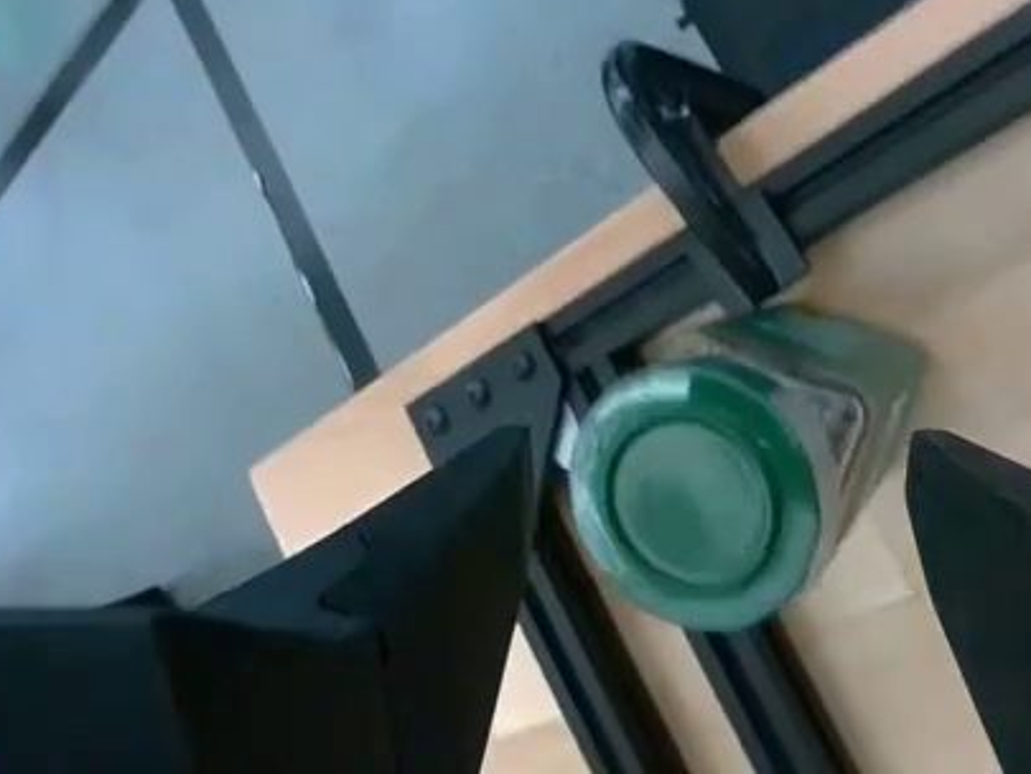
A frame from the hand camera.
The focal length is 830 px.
The green lid at (696, 482) needs to end up where the green-lidded spice jar at (739, 441) is; how far left/right, up/down and forward/back should it go by the camera's axes? right: 0.3 in, up: 0.3 in, back: 0.1 in
The green lid narrower than 3 in? Reply YES or NO. YES
